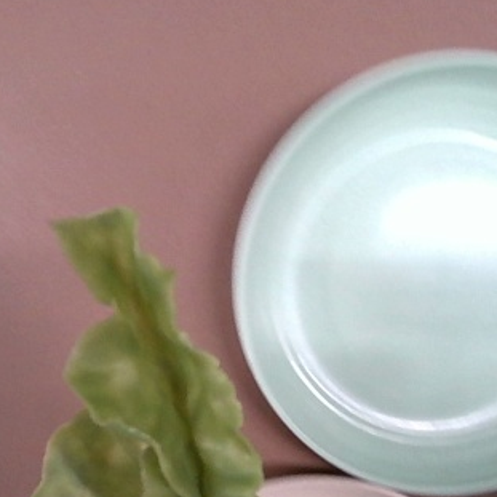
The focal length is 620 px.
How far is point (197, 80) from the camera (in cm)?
28.6
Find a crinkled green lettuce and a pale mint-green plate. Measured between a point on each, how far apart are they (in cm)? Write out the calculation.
Crinkled green lettuce: at (154, 470), depth ~ 12.7 cm
Pale mint-green plate: at (453, 254), depth ~ 29.7 cm
Offset in the image plane ~ 13.4 cm
Depth offset = 29.7 - 12.7 = 17.0 cm
Straight-line distance = sqrt(offset in the image plane**2 + depth offset**2) = sqrt(13.4**2 + 17.0**2) = 21.6 cm
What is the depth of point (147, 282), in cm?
12.9
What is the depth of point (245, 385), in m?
0.309
